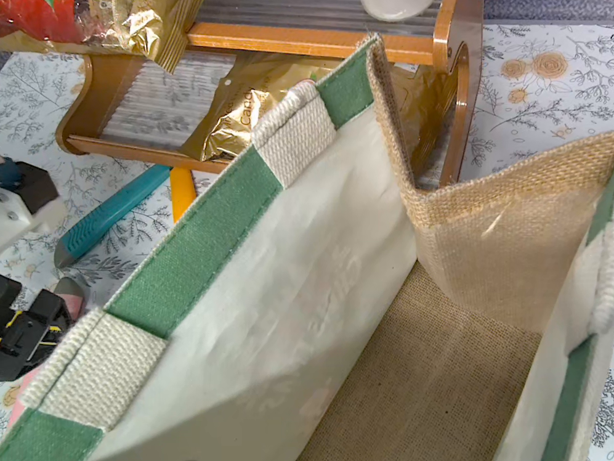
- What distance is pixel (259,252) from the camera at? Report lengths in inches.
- Depth: 9.1 inches.
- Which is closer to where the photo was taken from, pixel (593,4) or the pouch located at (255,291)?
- The pouch located at (255,291), by the look of it.
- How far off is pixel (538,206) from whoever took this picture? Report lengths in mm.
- About 174 millimeters from the camera.
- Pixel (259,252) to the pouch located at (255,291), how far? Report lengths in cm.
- I get 2.1 centimeters.
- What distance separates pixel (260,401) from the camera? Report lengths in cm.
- 27.8 centimeters from the camera.
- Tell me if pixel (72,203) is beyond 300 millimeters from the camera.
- yes
